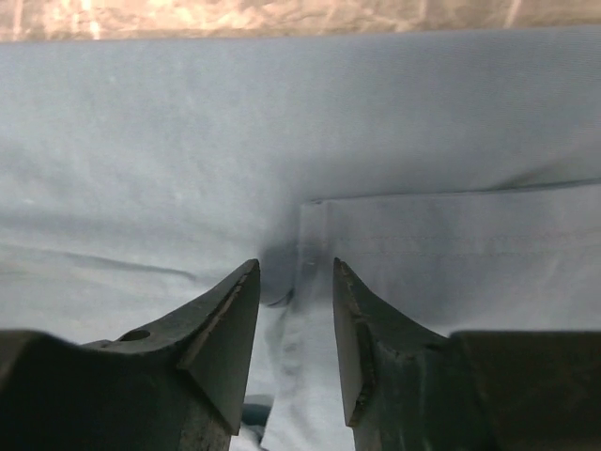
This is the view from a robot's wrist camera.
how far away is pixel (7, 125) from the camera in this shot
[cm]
In camera coordinates, pixel (7, 125) has a depth of 14.1 centimetres.
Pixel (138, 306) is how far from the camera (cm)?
The distance between the lens and pixel (138, 306) is 17.1 centimetres.
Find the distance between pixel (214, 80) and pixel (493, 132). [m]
The vector from pixel (214, 80) to pixel (493, 132) has a length of 0.110 metres.
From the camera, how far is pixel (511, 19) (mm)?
Seen from the camera, pixel (511, 19) lies at a depth of 131 millimetres.
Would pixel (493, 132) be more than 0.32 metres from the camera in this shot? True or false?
False
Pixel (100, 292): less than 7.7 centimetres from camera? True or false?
False
